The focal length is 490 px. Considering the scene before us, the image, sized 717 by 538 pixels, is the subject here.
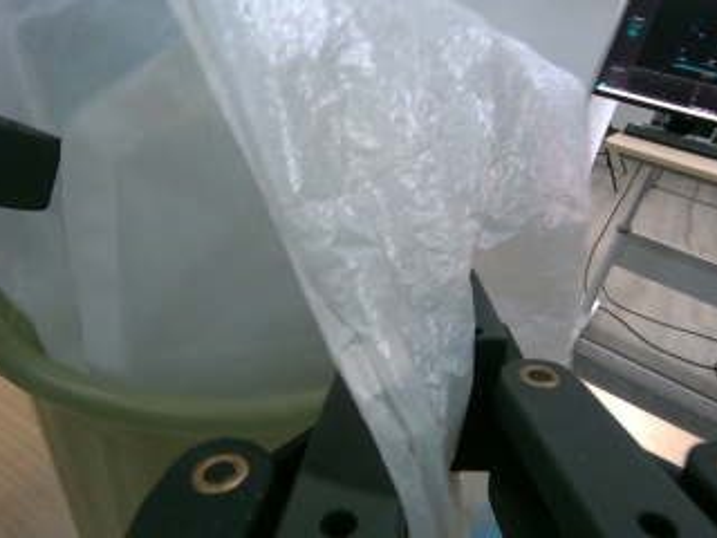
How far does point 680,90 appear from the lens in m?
1.480

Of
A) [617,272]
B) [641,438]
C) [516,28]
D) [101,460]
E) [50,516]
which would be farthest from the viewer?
[617,272]

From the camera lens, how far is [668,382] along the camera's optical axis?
161.3 centimetres

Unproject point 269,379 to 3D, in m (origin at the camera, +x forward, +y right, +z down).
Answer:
(0.169, -0.030, 0.038)

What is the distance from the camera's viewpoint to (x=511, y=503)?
70mm

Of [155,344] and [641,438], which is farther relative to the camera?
[641,438]

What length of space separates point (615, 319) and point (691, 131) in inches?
30.23

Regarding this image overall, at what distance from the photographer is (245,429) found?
15.8 centimetres

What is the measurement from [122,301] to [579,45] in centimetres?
174.2

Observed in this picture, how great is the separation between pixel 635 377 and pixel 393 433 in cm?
185.8

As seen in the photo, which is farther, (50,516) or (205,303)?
(50,516)

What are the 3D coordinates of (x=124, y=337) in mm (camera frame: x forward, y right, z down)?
(167, -78, 23)

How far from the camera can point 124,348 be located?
0.552ft

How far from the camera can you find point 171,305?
0.164 m

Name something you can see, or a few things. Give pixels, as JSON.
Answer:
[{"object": "bag", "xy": [382, 279]}]

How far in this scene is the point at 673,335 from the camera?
6.229 feet

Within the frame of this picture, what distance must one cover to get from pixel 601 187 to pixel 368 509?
4.017 metres

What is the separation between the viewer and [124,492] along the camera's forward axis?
0.199 metres
